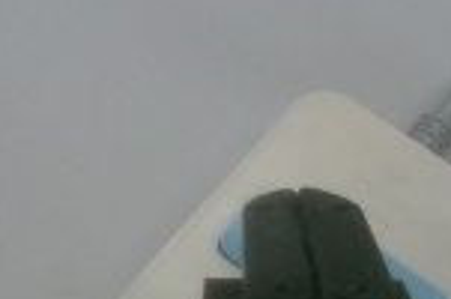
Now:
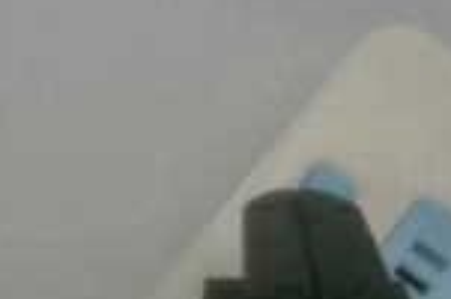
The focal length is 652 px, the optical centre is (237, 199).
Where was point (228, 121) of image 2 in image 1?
[185, 172]
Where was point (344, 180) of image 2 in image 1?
hidden
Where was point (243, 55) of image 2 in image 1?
[199, 118]
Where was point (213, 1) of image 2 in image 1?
[175, 74]
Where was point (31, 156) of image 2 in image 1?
[12, 200]
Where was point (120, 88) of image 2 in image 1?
[93, 144]
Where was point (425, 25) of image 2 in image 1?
[353, 96]
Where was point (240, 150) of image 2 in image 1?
[194, 197]
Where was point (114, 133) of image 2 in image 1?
[86, 181]
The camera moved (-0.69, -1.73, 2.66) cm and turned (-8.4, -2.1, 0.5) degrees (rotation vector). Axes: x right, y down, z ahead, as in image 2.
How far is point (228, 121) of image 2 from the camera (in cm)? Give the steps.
In image 1: (185, 172)
Lens distortion: small
Corrected for the turn = (185, 172) rotated by (8.4, 2.1, -0.5) degrees = (208, 75)
Parallax in y = 75 - 121 = -46 px
Pixels from centre = 75 - 199 = -124 px
Depth = (focal length * move down - pixels from centre * move ahead) / parallax = (652 * (-1.73) - (-124) * 2.66) / (-46) = (-1127.96 - (-329.84)) / (-46) = -798.12 / (-46) = 17.4 cm
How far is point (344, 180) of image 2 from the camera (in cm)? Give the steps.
In image 1: hidden, so can't triangulate
Depth ~ 14.3 cm
